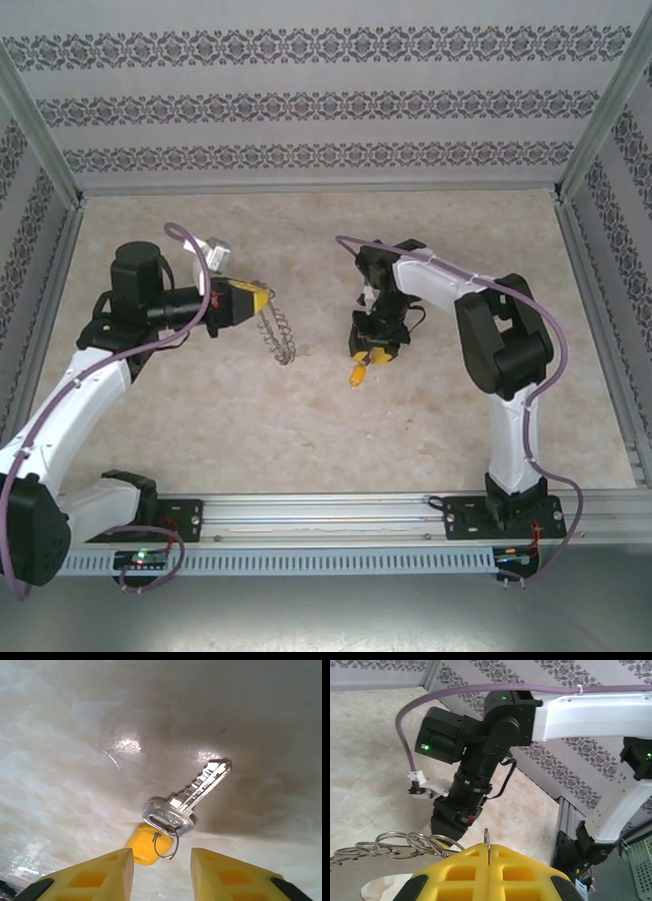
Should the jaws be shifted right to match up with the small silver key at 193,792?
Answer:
Yes.
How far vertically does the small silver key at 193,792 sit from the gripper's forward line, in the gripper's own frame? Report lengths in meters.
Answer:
0.032 up
